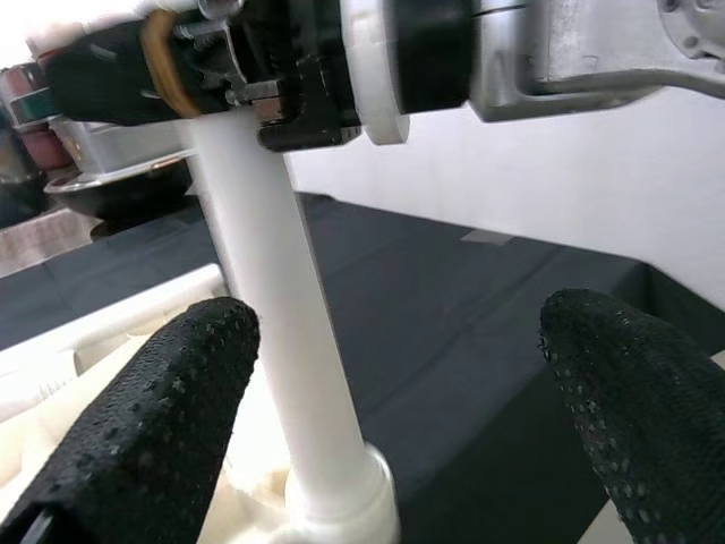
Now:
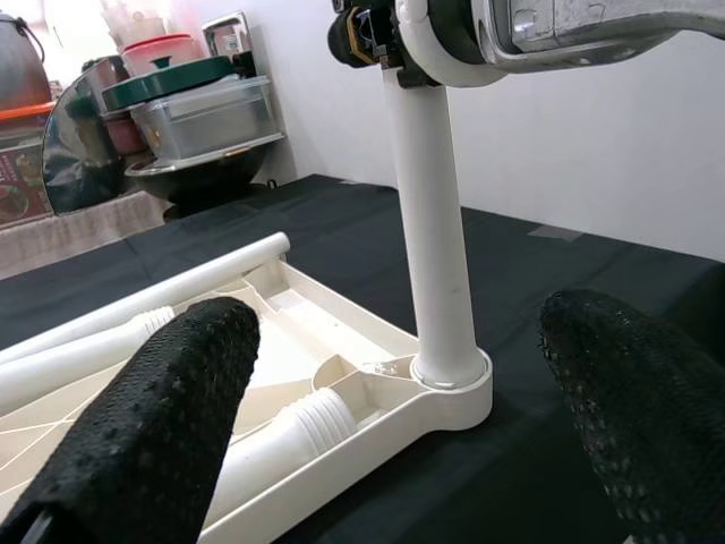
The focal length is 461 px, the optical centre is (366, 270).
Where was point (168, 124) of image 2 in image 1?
[87, 135]
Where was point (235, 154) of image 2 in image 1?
[164, 166]
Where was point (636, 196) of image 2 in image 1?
[561, 198]
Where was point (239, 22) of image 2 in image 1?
hidden
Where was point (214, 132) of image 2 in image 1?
[141, 143]
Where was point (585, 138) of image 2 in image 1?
[510, 141]
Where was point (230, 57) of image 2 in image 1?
hidden
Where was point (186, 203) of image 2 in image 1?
[115, 219]
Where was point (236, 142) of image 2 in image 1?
[166, 153]
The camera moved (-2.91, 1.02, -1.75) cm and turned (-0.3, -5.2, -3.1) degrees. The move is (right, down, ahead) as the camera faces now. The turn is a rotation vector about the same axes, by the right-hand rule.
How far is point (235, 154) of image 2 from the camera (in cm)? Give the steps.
Match in image 1: (164, 166)
Lens distortion: small
Corrected for the turn = (164, 166) rotated by (0.3, 5.2, 3.1) degrees = (218, 158)
Disparity in x = 218 - 235 = -17 px
Pixels from centre = 218 - 366 = -148 px
Depth = (focal length * move right - pixels from centre * move ahead) / disparity = (461 * (-2.91) - (-148) * (-1.75)) / (-17) = (-1341.51 - 259) / (-17) = -1600.51 / (-17) = 94.1 cm
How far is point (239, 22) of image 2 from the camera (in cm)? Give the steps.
Match in image 1: hidden, so can't triangulate
Depth by eye: about 92.8 cm
